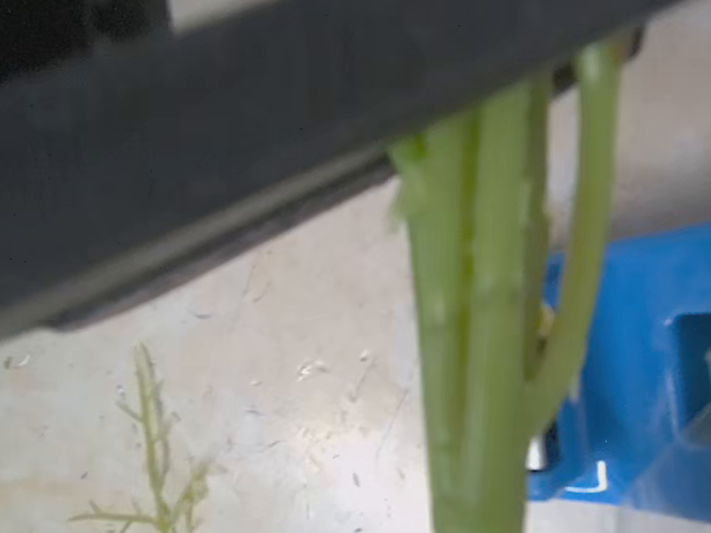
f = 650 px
camera to pixel (577, 439) longer than camera to pixel (186, 416)? (Y/N) N.
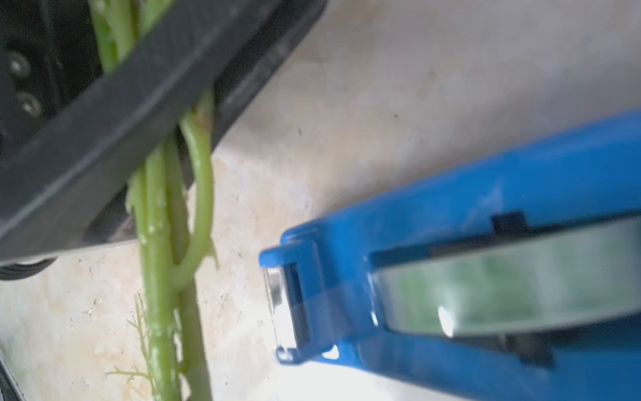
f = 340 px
camera to pixel (65, 324) longer than camera to pixel (4, 302)? (Y/N) N.
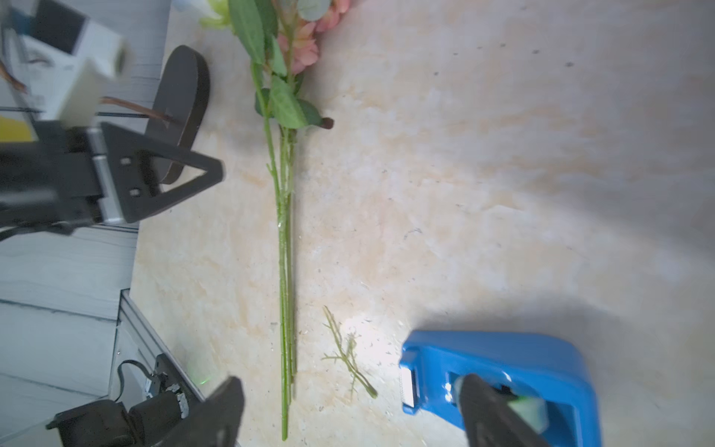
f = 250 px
camera to pixel (285, 317) longer than camera to pixel (390, 326)? (Y/N) Y.
